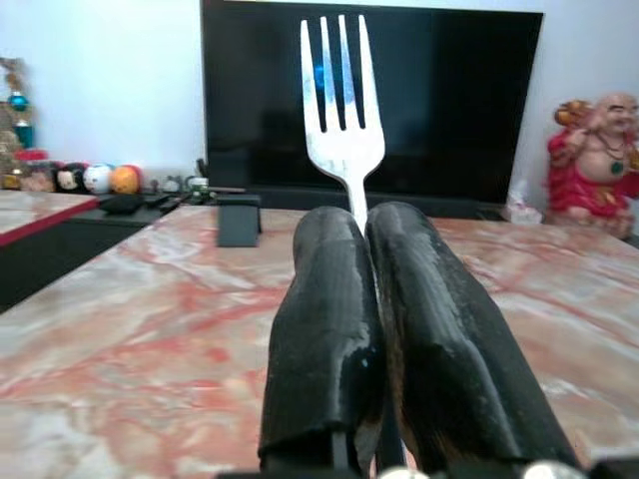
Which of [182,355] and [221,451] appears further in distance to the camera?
[182,355]

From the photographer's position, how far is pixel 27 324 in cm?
41.8

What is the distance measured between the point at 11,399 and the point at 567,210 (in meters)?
1.538

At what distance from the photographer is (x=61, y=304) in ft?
1.510

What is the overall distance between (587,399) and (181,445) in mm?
329

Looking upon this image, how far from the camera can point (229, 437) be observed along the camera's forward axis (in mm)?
285

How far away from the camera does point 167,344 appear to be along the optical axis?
39.0cm

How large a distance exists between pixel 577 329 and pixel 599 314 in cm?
6.0

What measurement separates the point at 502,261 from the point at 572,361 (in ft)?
0.865

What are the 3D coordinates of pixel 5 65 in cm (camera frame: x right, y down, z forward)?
(-122.1, -66.0, 156.3)

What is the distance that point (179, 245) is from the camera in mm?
652

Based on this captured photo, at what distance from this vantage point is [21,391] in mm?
323

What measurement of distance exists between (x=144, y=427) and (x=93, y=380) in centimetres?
8.1

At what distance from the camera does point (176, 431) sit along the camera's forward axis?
0.289 meters

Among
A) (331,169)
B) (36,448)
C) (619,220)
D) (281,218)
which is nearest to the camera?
(331,169)

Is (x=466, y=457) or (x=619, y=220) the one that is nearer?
(x=466, y=457)

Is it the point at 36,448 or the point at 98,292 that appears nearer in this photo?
the point at 36,448

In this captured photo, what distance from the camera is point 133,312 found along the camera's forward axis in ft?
1.466

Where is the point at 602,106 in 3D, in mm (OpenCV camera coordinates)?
(943, -419, 1298)

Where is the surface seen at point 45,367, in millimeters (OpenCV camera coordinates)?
(-241, 120, 352)

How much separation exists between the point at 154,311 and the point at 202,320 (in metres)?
0.061

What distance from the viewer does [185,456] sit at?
0.269m

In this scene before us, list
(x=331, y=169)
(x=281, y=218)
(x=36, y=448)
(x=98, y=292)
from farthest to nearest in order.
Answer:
(x=281, y=218) > (x=98, y=292) > (x=36, y=448) > (x=331, y=169)
